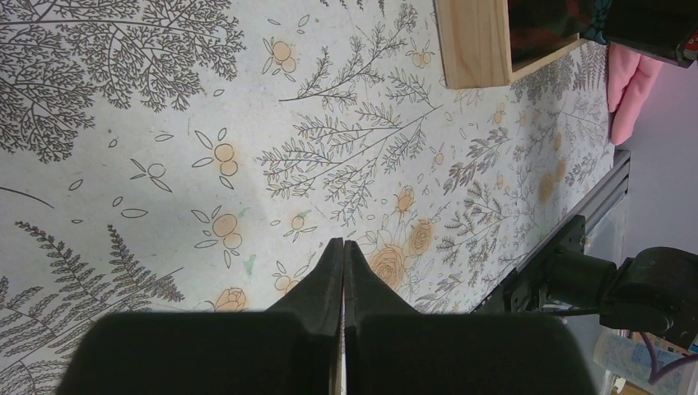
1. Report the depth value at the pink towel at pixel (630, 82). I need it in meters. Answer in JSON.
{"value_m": 0.475}
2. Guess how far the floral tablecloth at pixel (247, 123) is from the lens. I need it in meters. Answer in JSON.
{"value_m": 0.178}
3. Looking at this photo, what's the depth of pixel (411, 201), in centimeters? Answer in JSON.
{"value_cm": 26.5}
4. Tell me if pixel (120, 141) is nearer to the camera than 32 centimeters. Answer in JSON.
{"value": true}
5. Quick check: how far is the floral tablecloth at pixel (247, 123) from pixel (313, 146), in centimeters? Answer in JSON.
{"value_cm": 4.1}
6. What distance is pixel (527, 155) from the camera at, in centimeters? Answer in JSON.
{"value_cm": 36.9}
